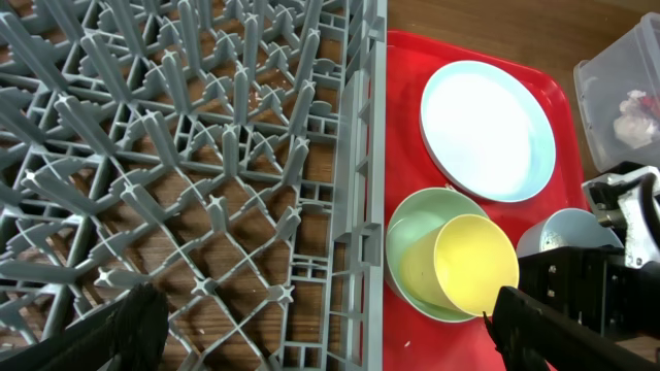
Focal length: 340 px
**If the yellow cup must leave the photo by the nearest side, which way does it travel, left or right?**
right

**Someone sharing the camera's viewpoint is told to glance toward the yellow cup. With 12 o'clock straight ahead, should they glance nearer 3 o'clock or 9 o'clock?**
3 o'clock

